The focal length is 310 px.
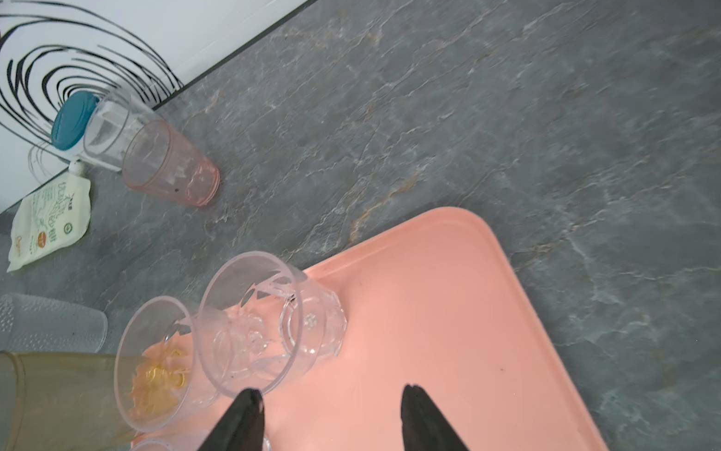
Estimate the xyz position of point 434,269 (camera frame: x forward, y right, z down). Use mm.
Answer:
(247, 55, 32)

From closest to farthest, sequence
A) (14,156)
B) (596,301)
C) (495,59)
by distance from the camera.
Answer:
1. (596,301)
2. (495,59)
3. (14,156)

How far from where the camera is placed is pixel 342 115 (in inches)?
12.76

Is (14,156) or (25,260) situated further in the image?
(14,156)

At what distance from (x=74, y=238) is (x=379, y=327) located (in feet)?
1.63

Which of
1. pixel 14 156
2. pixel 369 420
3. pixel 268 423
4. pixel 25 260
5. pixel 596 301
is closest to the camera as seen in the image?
pixel 596 301

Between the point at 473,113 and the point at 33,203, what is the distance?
710 mm

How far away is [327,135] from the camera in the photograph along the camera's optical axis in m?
0.33

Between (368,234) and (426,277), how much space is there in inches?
2.43

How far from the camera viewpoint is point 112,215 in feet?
1.40

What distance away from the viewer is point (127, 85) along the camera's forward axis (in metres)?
0.46

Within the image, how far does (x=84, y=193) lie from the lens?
1.492ft

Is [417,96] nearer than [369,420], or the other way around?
[369,420]

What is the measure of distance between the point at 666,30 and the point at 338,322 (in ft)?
1.01

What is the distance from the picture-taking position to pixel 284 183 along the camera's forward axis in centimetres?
32.7

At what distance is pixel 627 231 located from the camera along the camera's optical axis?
217mm

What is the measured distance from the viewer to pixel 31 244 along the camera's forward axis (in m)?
0.47

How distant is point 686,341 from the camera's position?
0.19 metres

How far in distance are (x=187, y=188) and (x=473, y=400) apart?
1.063ft

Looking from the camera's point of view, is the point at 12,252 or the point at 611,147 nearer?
the point at 611,147

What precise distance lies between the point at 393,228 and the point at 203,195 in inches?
9.23

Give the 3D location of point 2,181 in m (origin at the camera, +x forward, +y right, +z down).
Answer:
(0.556, -0.725, -0.084)

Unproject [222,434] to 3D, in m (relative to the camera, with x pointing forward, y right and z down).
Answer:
(0.070, -0.033, 0.046)
